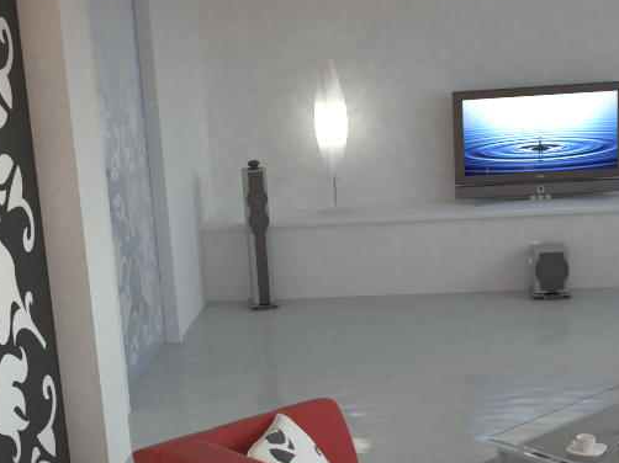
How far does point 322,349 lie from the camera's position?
7.50 m

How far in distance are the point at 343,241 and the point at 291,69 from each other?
5.09 feet

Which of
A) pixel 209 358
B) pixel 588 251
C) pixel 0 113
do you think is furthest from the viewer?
pixel 588 251

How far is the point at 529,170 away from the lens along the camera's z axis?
896cm

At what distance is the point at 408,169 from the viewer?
9.29m

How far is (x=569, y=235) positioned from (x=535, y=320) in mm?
1078

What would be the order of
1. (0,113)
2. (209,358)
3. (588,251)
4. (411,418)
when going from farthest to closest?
(588,251)
(209,358)
(411,418)
(0,113)

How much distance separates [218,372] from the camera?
7114mm

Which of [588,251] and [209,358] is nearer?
[209,358]

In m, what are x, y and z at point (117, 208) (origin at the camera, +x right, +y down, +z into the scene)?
(-1.20, -0.14, 6.82)

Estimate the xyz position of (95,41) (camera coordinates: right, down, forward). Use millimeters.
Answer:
(-1280, -1138, 6533)

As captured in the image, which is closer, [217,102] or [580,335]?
[580,335]

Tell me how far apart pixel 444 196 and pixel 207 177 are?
79.1 inches

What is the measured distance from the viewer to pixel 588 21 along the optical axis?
8935 millimetres

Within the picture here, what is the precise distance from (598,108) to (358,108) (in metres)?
1.93

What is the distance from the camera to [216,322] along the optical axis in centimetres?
839

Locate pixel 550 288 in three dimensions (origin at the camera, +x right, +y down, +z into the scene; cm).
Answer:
(183, 44, 841)

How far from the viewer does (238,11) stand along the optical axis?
9175 millimetres

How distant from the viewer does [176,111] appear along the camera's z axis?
8.23 meters

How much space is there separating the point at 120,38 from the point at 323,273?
277cm

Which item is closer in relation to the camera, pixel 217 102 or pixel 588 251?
pixel 588 251

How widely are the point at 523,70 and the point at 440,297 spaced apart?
1989 mm

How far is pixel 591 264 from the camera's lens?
870 centimetres
